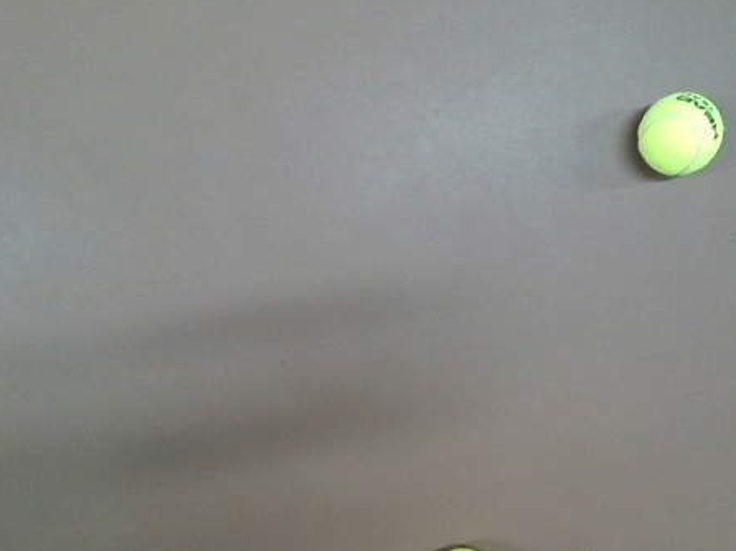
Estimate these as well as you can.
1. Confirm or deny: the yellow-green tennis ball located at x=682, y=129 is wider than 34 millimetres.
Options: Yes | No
Yes
